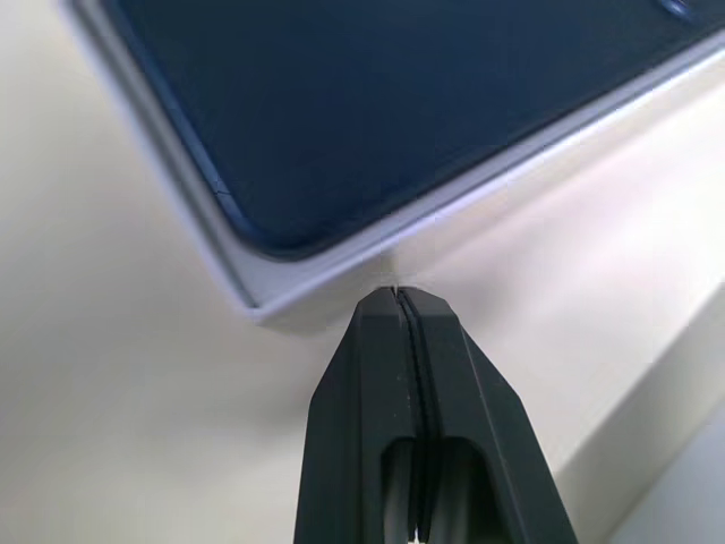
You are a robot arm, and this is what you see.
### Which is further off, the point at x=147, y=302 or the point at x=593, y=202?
point at x=593, y=202

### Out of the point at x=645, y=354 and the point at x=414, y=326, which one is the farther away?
point at x=645, y=354

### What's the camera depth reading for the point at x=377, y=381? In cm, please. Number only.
6.4

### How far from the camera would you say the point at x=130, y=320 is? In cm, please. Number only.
9.1

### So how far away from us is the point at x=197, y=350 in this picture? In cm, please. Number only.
9.0

